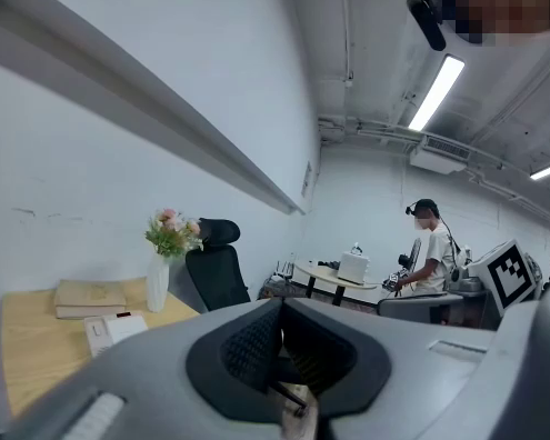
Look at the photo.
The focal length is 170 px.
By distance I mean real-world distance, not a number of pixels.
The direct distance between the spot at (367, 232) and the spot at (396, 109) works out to 229 cm.
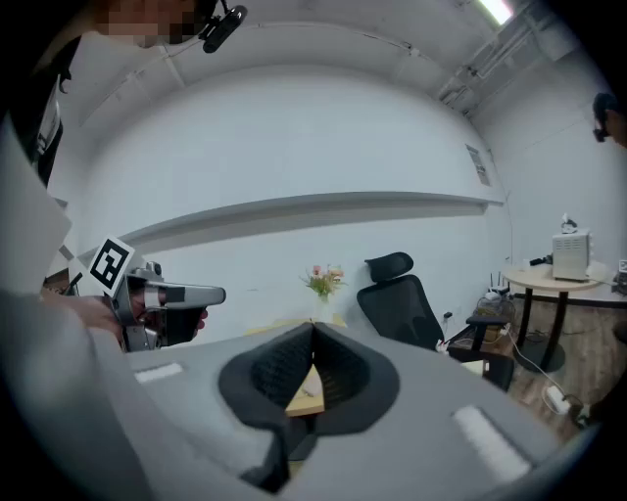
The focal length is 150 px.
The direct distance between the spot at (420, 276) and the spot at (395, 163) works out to 92 cm.
